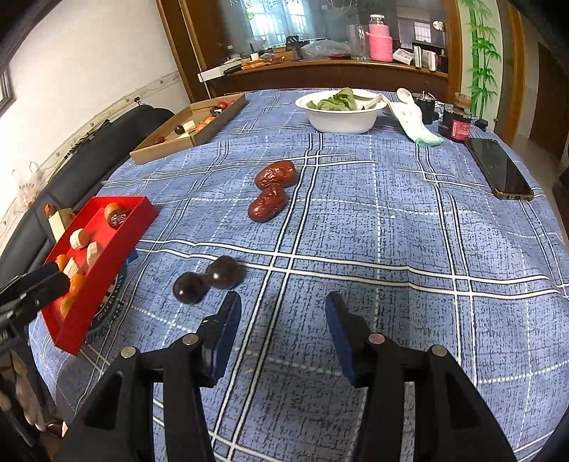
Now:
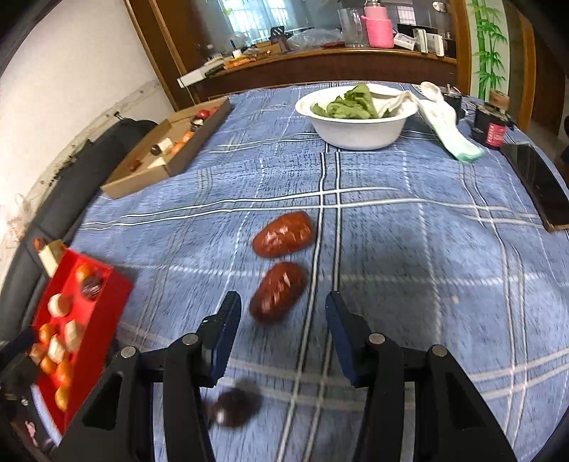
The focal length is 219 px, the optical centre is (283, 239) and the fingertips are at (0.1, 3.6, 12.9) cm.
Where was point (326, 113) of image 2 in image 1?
[317, 107]
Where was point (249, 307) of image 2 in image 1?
[248, 210]
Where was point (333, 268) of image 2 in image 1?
[307, 195]
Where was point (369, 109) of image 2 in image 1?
[350, 106]
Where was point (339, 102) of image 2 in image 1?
[328, 100]
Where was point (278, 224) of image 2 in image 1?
[273, 165]
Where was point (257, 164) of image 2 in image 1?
[263, 139]
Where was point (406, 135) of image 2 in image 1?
[380, 128]
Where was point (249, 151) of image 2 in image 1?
[258, 133]
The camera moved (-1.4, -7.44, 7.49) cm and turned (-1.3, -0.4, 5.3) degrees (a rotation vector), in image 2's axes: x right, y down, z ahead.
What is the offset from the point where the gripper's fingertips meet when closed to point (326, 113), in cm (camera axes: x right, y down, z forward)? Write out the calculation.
Same point in image 1: (317, 107)
Lens distortion: too large to triangulate
Depth ≈ 21.6 cm
Right of the camera ≈ 4.9 cm
Down from the camera ≈ -14.4 cm
From the fingertips = (right, down, depth) − fingertips = (4.9, -14.4, 21.6) − (0.1, 3.6, 12.9) = (4.8, -18.0, 8.7) cm
Between the fingers? no
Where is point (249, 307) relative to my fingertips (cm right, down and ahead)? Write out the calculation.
Same point in image 1: (248, 210)
Lens distortion: small
Without the rotation = (248, 210) rotated by (1.3, 0.4, -5.3) degrees = (247, 208)
Disparity in y = 208 − 307 = -99 px
Pixels from centre = 208 − 239 = -31 px
Depth = (focal length × move down − pixels from centre × move ahead) / disparity = (219 × (-7.44) − (-31) × 7.49) / (-99) = (-1629.36 − (-232.19)) / (-99) = -1397.17 / (-99) = 14.1 cm
Right of the camera ≈ -2.3 cm
Down from the camera ≈ 4.6 cm
From the fingertips = (right, down, depth) − fingertips = (-2.3, 4.6, 14.1) − (0.1, 3.6, 12.9) = (-2.4, 1.0, 1.2) cm
Between the fingers? maybe
